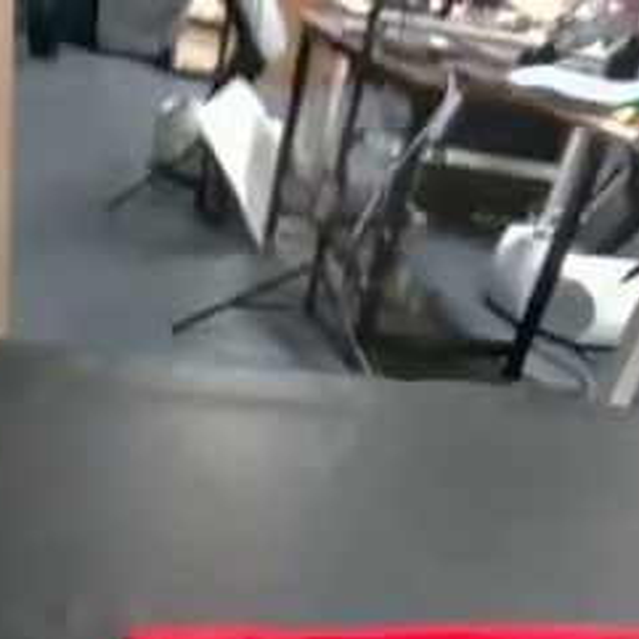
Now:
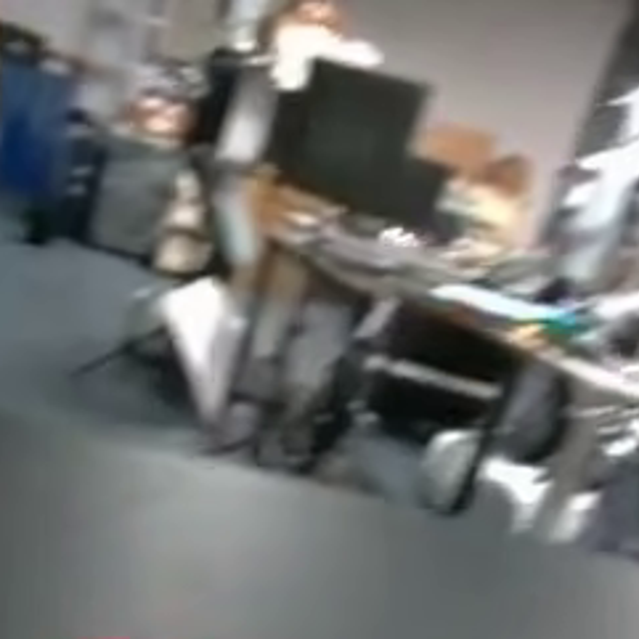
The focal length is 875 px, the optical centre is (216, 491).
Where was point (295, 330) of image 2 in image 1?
[350, 135]
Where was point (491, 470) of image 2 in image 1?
[566, 267]
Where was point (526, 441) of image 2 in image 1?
[602, 227]
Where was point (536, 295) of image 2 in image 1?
[613, 59]
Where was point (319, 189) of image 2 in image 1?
out of view
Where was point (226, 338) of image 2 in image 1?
[266, 146]
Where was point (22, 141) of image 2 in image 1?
out of view
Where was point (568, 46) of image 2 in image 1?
out of view
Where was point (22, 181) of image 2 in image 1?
out of view
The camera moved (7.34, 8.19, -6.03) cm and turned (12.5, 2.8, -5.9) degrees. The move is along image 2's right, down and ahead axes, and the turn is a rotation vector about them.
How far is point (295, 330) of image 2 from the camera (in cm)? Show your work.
Match in image 1: (350, 135)
Lens distortion: small
Corrected for the turn = (350, 135) rotated by (-12.5, -2.8, 5.9) degrees = (324, 356)
Shift in x = 324 - 295 = 29 px
Pixels from centre = 324 - 216 = 108 px
Depth = (focal length * move right - pixels from centre * move ahead) / shift = (875 * 7.34 - 108 * (-6.03)) / 29 = (6422.5 - (-651.24)) / 29 = 7073.74 / 29 = 243.9 cm
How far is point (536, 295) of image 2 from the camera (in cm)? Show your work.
Match in image 1: (613, 59)
Lens distortion: small
Corrected for the turn = (613, 59) rotated by (-12.5, -2.8, 5.9) degrees = (565, 318)
Shift in x = 565 - 536 = 29 px
Pixels from centre = 565 - 216 = 349 px
Depth = (focal length * move right - pixels from centre * move ahead) / shift = (875 * 7.34 - 349 * (-6.03)) / 29 = (6422.5 - (-2104.47)) / 29 = 8526.97 / 29 = 294.0 cm
